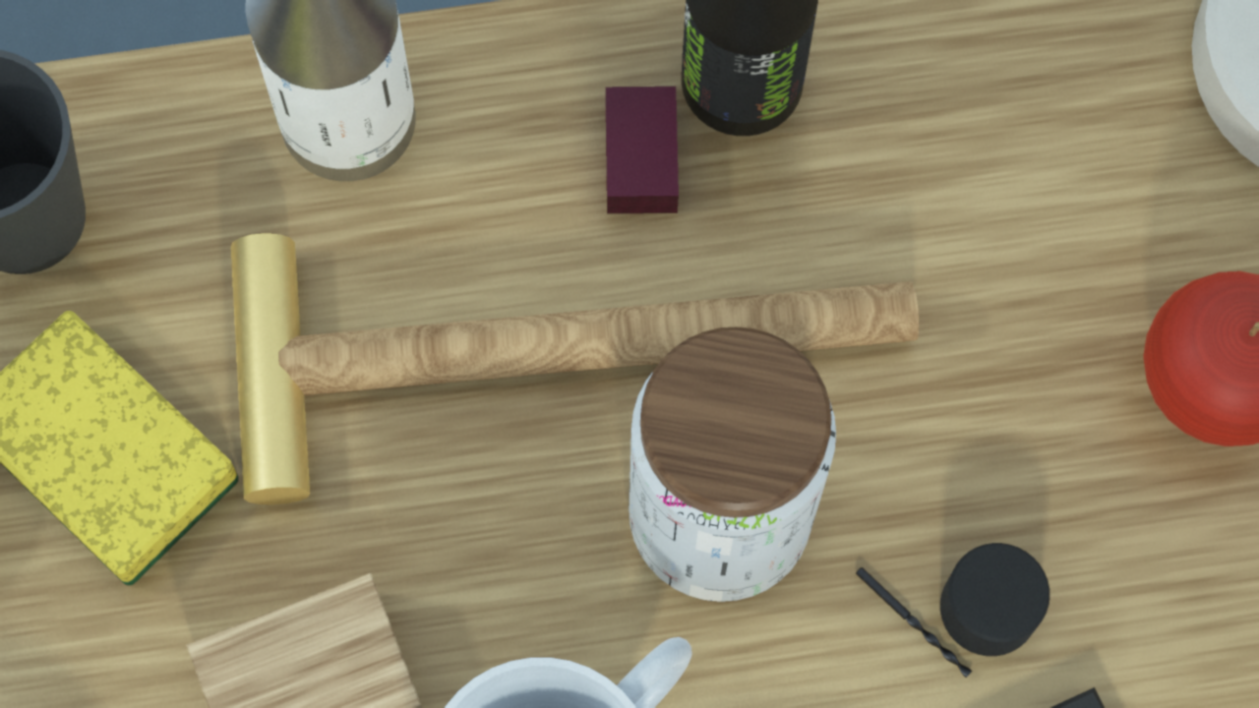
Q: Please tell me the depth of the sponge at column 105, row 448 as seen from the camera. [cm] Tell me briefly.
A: Maybe 105.1 cm.
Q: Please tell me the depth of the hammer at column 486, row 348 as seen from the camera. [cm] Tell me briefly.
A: Maybe 106.5 cm.
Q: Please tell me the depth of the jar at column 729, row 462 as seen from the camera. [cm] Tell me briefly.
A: Maybe 92.7 cm.
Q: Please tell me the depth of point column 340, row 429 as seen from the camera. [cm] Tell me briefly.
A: Maybe 108.0 cm.
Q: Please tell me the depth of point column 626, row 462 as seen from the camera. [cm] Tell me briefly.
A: Maybe 107.6 cm.
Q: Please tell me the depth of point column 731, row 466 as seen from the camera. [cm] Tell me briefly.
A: Maybe 92.7 cm.
